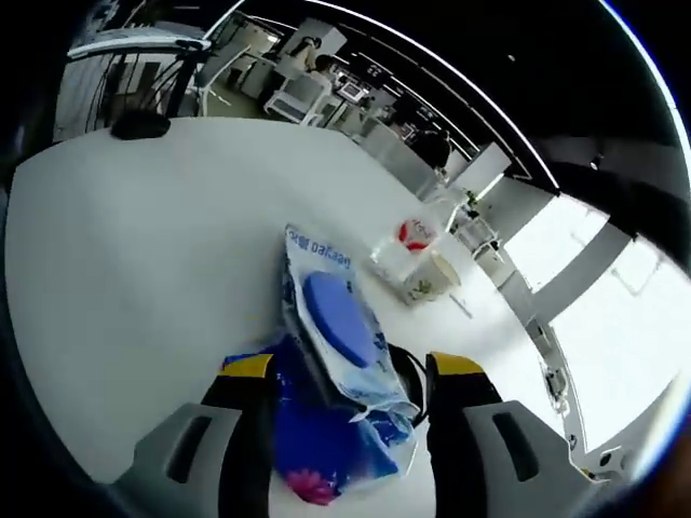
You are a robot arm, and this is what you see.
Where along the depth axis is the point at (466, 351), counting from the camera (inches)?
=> 15.1 in.
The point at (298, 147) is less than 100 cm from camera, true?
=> Yes.
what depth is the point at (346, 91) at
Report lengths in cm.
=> 276.5 cm.
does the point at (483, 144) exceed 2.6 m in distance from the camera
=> Yes.
